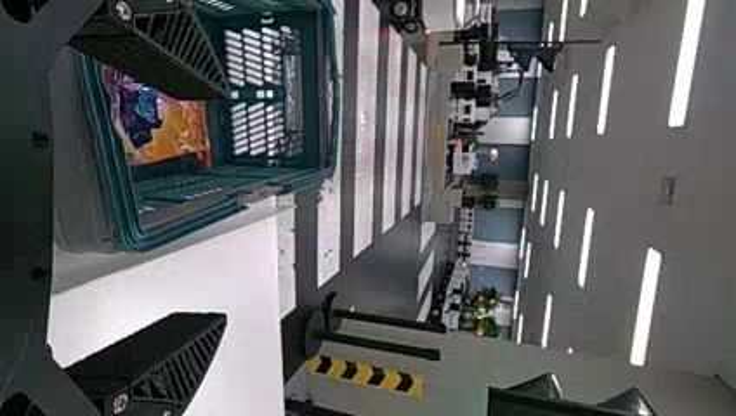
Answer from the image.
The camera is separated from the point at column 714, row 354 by 2.60 metres.
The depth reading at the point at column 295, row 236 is 2.31 metres.
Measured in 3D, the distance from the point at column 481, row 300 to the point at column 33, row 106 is 11.35 metres.
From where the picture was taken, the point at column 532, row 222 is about 11.99 metres away.
